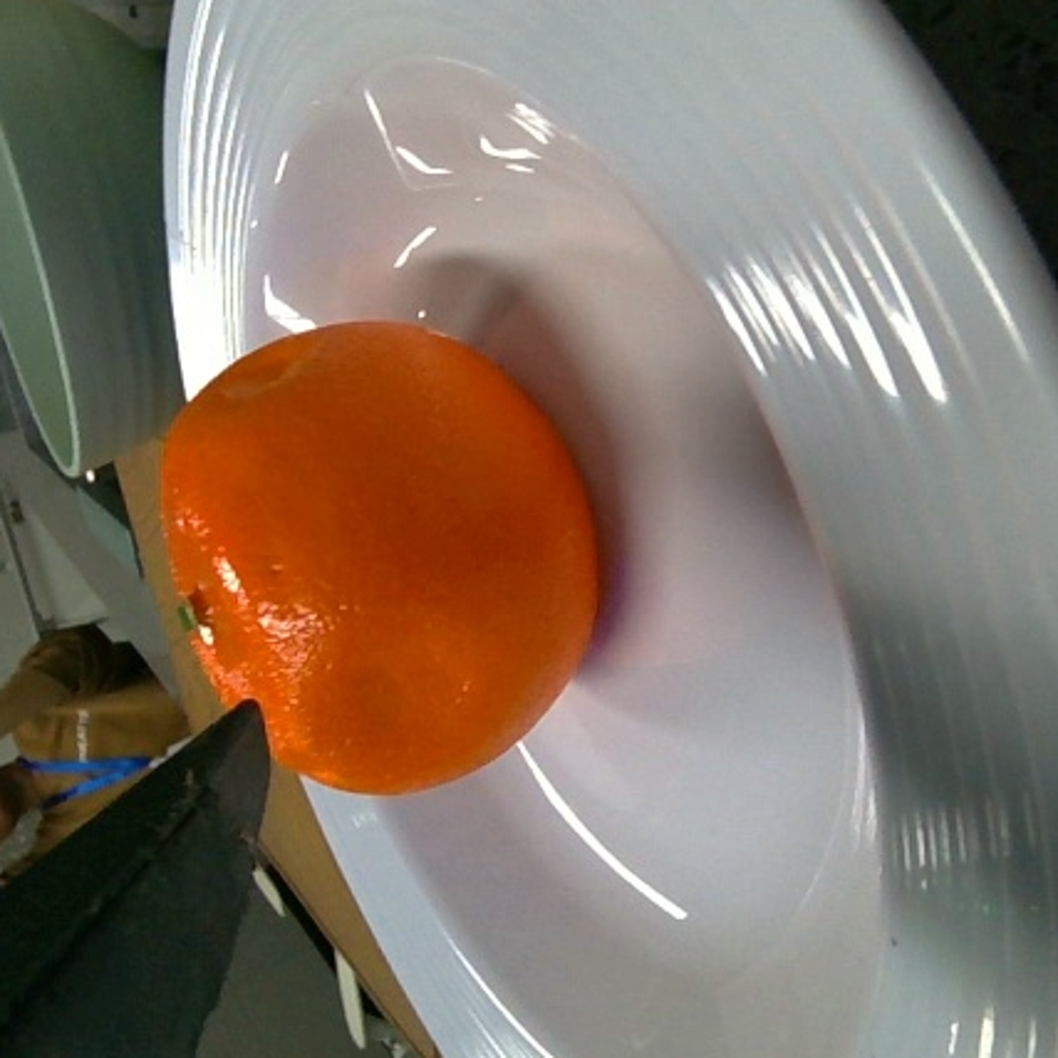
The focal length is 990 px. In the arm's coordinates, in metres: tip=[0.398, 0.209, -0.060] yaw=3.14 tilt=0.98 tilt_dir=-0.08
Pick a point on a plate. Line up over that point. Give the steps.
Plate: pixel (682, 915)
Spot straight below the gripper: (845, 638)
Offset right in the image ≈ -0.019 m
Offset up in the image ≈ -0.063 m
Image right, in the arm's axes = (cos(yaw), sin(yaw)) = (cos(3.14), sin(3.14)) = (-1.000, 0.002)
Image up, in the arm's axes = (-sin(yaw), cos(yaw)) = (-0.002, -1.000)
Move = offset right * image right + offset up * image up = -0.019 * (-1.000, 0.002) + (-0.063) * (-0.002, -1.000) = (0.019, 0.063) m
New position = tip + move = (0.398, 0.209) + (0.019, 0.063) = (0.417, 0.272) m
Distance to move = sqrt(0.019^2 + 0.063^2) = 0.066 m
Lined up before the move (within 0.02 m)? 0.066 >= 0.02, so no
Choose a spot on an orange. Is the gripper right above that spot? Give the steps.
Orange: pixel (380, 519)
Spot straight below the gripper: (845, 638)
Offset right in the image ≈ -0.048 m
Offset up in the image ≈ 0.005 m
Image right, in the arm's axes = (cos(yaw), sin(yaw)) = (cos(3.14), sin(3.14)) = (-1.000, 0.002)
Image up, in the arm's axes = (-sin(yaw), cos(yaw)) = (-0.002, -1.000)
Move = offset right * image right + offset up * image up = -0.048 * (-1.000, 0.002) + 0.005 * (-0.002, -1.000) = (0.048, -0.005) m
New position = tip + move = (0.398, 0.209) + (0.048, -0.005) = (0.446, 0.204) m
Distance to move = sqrt(0.048^2 + (-0.005)^2) = 0.048 m
Lined up (within 0.02 m)? 0.048 >= 0.02, so no
